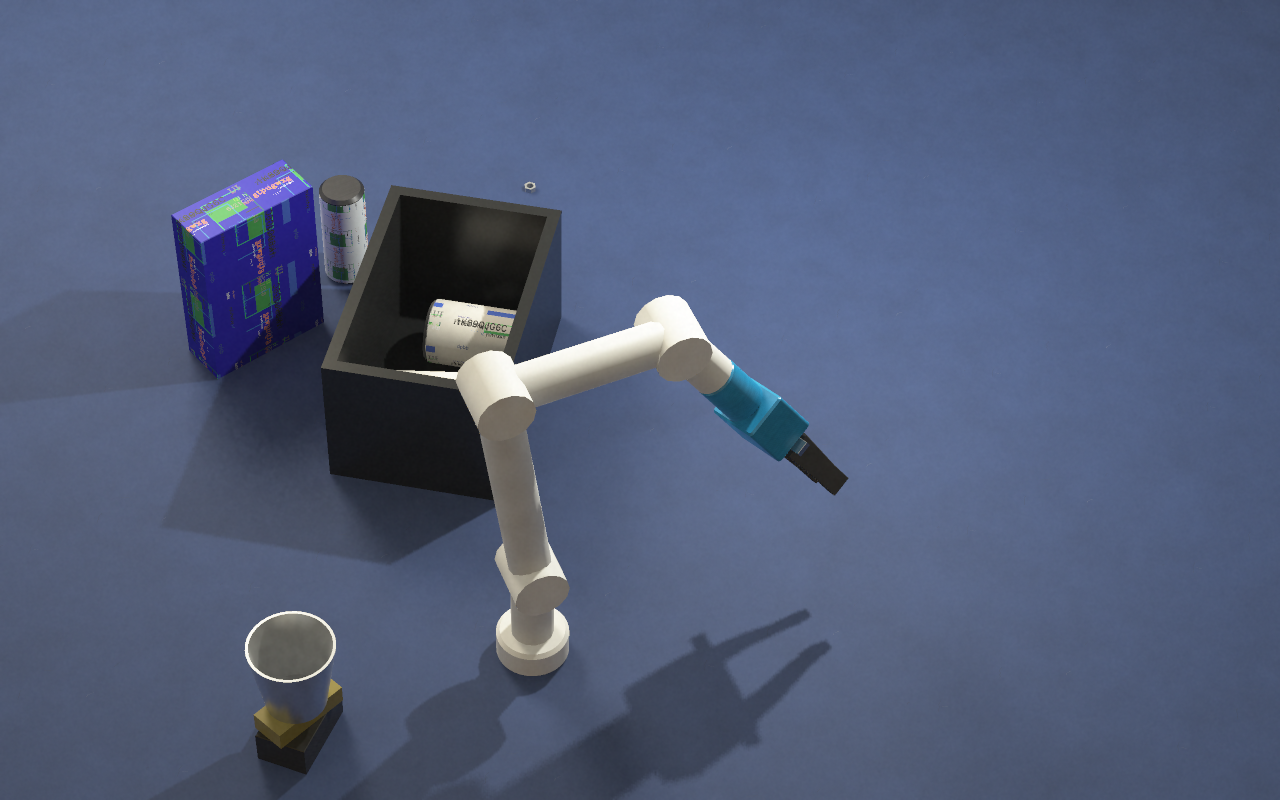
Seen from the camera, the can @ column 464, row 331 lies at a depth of 3.19 m.
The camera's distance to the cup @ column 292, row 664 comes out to 2.84 m.
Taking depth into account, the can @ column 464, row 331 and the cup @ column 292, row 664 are 0.51 m apart.
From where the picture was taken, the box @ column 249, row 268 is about 3.15 m away.
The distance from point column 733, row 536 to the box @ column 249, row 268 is 0.62 m.
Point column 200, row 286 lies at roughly 3.13 m from the camera.
